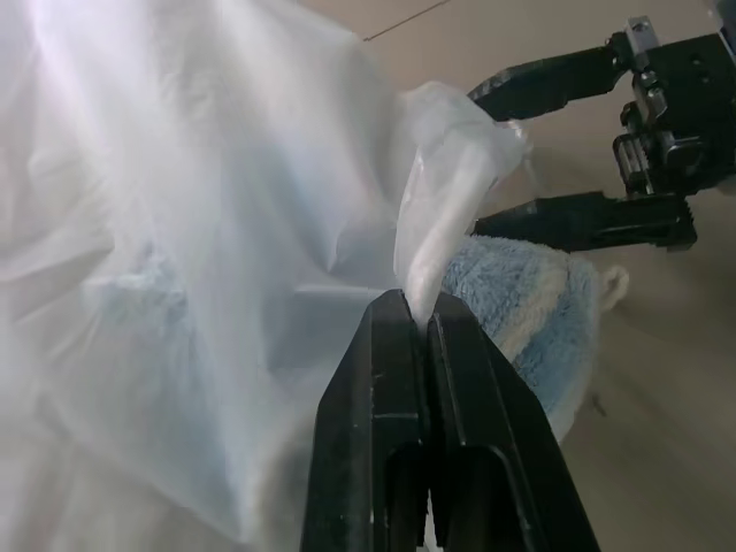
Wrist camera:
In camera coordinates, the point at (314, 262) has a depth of 11.3 cm.
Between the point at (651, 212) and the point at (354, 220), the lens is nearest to the point at (354, 220).
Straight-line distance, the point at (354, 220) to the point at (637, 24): 16.2 cm.
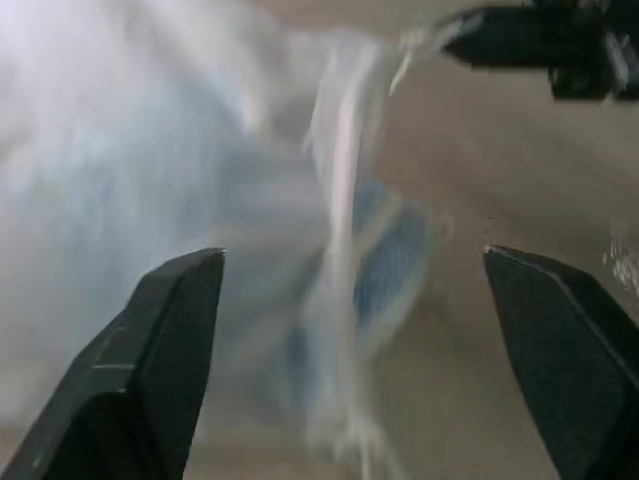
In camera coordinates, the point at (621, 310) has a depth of 7.0 cm.
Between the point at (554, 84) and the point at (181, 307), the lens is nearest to the point at (181, 307).
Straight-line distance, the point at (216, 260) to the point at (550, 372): 7.2 cm.
